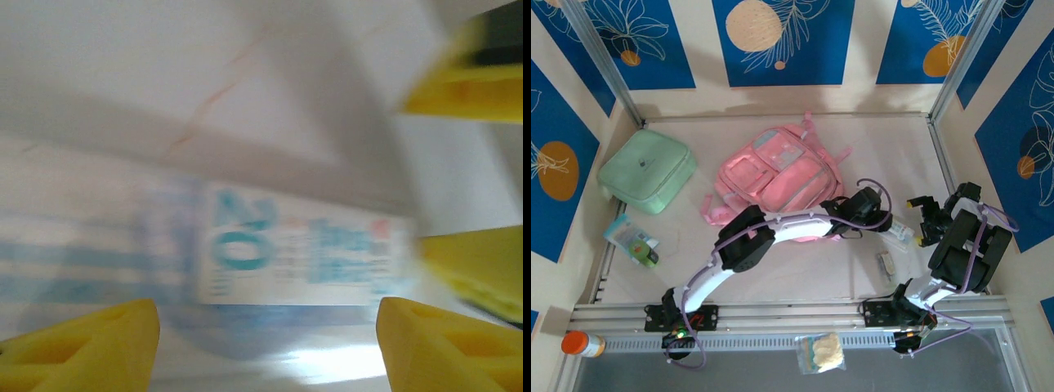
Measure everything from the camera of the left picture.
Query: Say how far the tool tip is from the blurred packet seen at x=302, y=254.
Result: ~0.064 m
